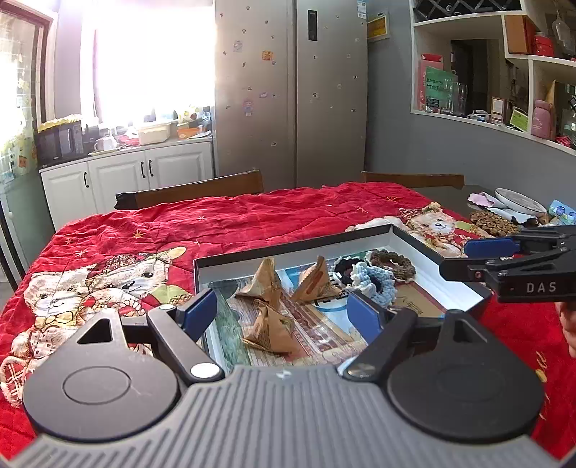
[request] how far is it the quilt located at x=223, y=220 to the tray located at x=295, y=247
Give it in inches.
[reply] 7.8
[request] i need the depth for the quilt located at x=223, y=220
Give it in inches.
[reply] 20.2
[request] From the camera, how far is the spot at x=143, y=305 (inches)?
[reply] 11.9
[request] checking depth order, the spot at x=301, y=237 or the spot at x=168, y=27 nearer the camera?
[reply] spot at x=301, y=237
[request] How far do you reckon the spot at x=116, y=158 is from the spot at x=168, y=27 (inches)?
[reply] 46.3
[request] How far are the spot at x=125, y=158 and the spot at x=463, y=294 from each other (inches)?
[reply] 73.3
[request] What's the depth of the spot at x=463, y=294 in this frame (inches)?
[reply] 11.3
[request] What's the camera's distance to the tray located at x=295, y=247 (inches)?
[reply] 14.8
